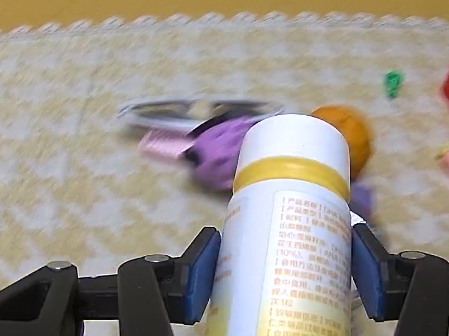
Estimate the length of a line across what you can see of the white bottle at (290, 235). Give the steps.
Actual size ~ 4.0 cm
Endpoints: (222, 235), (351, 236)
Size in pixels = sqrt((351 - 222)**2 + (236 - 235)**2) = 129 px
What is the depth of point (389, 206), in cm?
32.5
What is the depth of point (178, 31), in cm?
44.0
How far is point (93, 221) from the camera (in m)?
0.278
